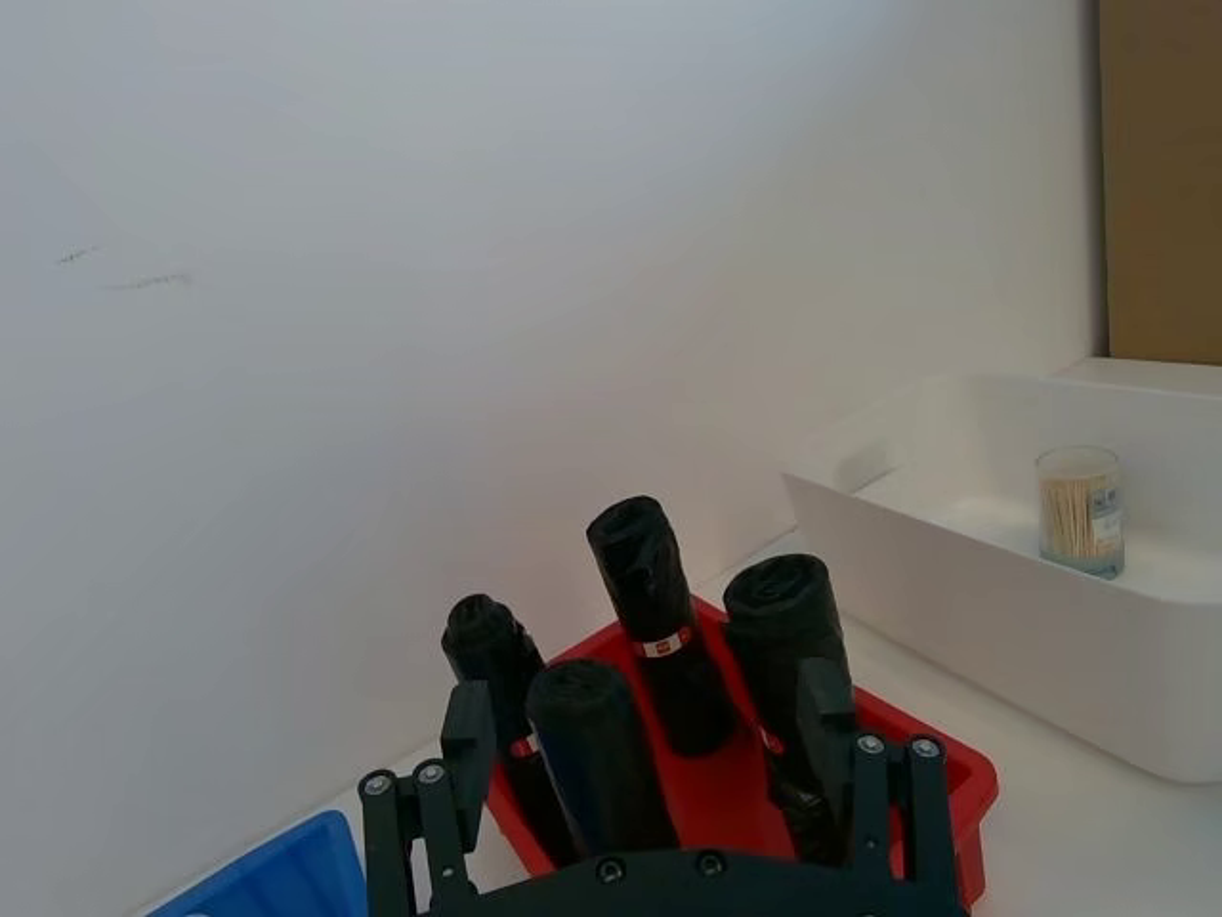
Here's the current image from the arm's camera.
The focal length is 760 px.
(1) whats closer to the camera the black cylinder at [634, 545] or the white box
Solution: The black cylinder.
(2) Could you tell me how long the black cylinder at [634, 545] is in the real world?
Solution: 15.9 centimeters.
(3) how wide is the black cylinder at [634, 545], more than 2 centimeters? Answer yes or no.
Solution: Yes.
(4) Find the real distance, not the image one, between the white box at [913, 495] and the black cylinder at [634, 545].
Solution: 31.9 centimeters.
